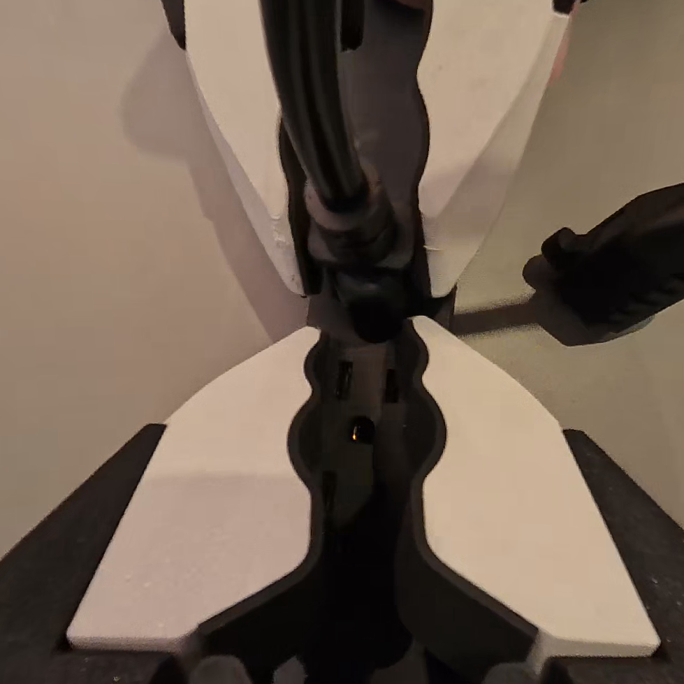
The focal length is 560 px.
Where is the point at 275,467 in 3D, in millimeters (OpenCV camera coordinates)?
(-10, 20, 86)

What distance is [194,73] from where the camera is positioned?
0.12m

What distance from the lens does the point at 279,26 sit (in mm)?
65

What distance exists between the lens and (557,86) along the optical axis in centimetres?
18.8

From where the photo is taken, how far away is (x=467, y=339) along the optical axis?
6.81 inches

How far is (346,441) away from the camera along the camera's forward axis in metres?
0.14

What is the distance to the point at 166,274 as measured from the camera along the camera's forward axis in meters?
0.18

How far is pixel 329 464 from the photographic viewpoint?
0.14 m

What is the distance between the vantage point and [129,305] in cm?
18.1

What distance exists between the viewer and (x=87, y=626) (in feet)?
0.21
